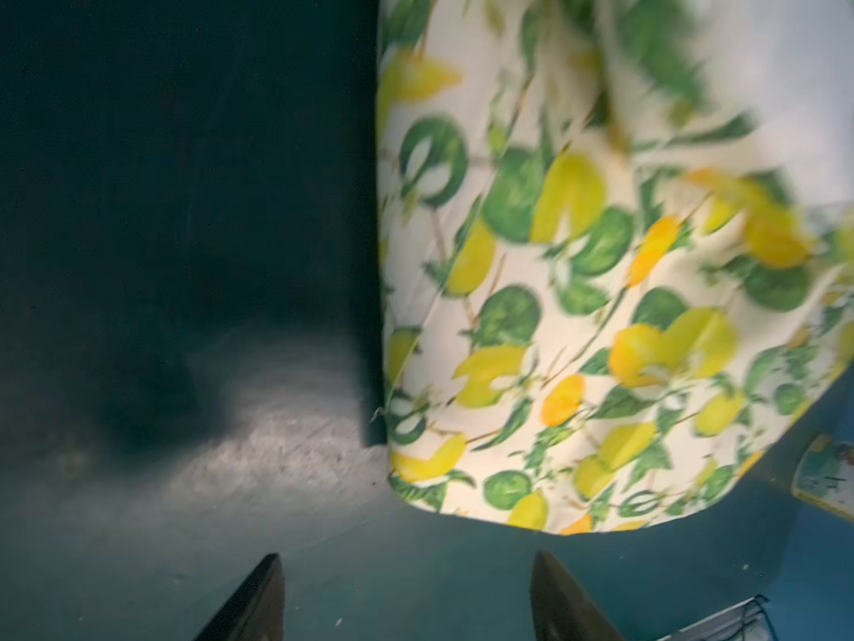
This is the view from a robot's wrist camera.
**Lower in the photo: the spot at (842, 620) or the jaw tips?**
The spot at (842, 620).

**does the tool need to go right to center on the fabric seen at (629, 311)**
Yes.

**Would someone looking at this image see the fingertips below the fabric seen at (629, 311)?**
Yes.

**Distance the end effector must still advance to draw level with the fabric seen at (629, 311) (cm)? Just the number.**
5.7

